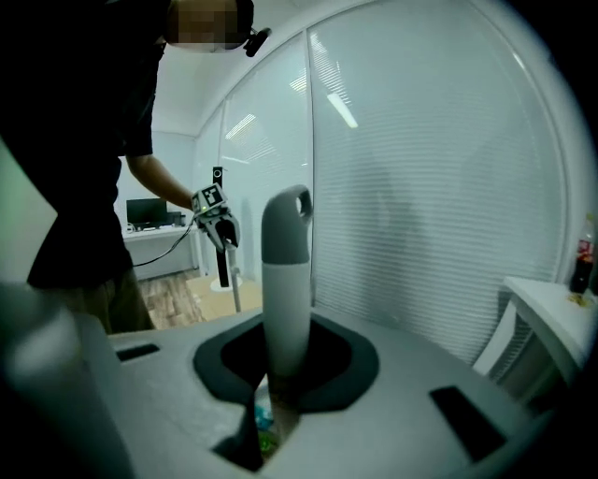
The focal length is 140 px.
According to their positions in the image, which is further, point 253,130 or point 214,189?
point 253,130

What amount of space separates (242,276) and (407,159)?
1.315 metres

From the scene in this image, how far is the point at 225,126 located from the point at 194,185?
3.779 feet

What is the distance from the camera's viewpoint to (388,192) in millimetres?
449

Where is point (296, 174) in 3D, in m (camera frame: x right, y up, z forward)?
(0.004, 0.338, 0.702)

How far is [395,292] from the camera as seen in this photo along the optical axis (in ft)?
1.541

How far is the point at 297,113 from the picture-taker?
62.9cm

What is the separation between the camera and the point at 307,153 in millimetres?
634

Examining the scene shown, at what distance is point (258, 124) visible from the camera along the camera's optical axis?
2.727 ft

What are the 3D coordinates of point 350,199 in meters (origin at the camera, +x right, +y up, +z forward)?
(0.225, 0.161, 0.546)

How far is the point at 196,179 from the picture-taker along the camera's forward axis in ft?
5.795

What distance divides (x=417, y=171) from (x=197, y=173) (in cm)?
240.5

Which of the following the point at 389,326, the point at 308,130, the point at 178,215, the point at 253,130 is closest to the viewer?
the point at 389,326

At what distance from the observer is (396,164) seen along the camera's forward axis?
0.410 metres

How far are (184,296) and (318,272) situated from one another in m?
1.990

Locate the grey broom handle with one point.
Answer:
(285, 272)

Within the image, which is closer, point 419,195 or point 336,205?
point 419,195

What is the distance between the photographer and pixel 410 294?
0.431m
